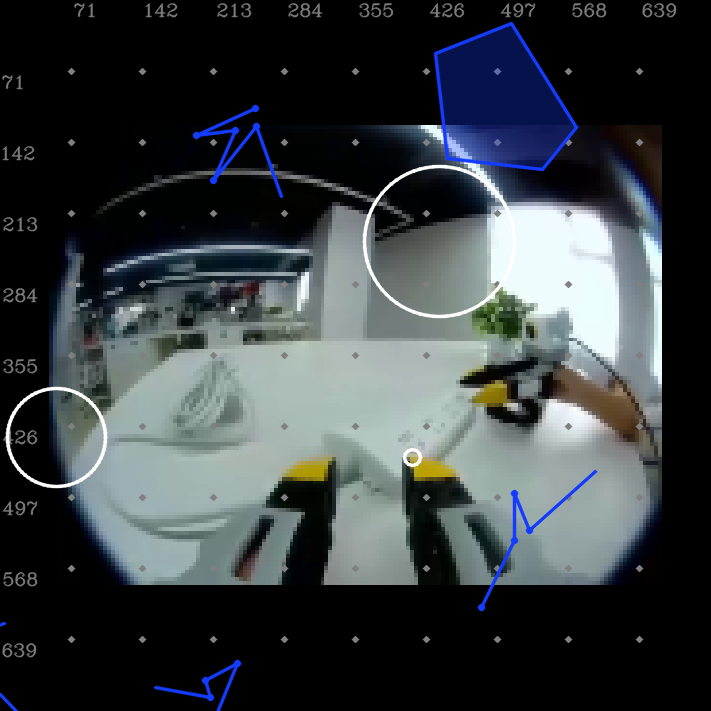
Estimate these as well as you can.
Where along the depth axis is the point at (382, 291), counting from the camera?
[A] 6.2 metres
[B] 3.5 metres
B

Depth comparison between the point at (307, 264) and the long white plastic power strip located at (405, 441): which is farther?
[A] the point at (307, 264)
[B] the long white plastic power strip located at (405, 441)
A

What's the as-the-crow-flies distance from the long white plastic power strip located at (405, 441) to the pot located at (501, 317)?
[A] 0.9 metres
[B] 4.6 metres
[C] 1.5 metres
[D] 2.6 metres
A

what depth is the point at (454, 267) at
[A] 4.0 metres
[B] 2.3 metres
B

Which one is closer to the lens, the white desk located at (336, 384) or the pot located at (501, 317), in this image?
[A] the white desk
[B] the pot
A

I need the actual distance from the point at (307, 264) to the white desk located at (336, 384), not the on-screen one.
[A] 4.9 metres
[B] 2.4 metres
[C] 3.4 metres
A

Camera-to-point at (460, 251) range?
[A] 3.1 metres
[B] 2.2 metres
B

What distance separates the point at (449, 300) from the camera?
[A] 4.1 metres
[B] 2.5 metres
B

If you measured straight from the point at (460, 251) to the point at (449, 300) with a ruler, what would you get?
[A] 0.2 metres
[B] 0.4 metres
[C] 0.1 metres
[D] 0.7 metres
D

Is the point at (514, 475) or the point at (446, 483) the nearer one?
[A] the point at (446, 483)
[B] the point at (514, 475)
A

